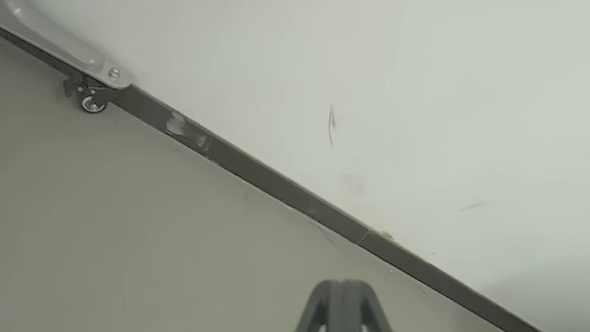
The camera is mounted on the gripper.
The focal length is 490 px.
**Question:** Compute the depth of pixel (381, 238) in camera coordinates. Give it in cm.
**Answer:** Maybe 85.0 centimeters.

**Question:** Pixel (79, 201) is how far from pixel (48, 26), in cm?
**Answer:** About 26.1 centimeters, straight-line.

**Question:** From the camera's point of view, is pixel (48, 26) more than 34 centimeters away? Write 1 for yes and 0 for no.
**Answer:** 1

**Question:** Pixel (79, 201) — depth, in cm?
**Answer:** Somewhere near 66.3 centimeters.

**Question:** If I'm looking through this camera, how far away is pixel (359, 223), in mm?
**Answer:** Around 846 millimeters.

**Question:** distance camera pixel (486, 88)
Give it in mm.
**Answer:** Close to 668 millimeters.

